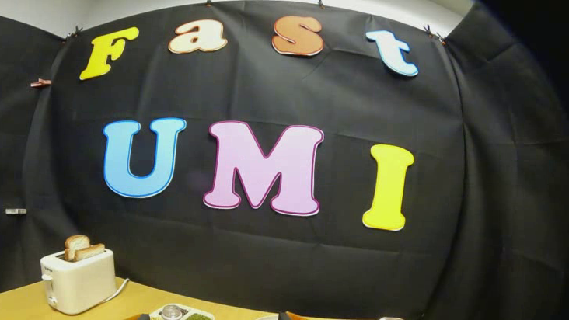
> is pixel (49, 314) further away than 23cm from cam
yes
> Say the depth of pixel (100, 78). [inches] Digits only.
33.3
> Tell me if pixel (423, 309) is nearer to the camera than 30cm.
no
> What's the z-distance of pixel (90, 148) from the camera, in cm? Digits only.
76.9
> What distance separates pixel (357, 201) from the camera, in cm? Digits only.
71.8
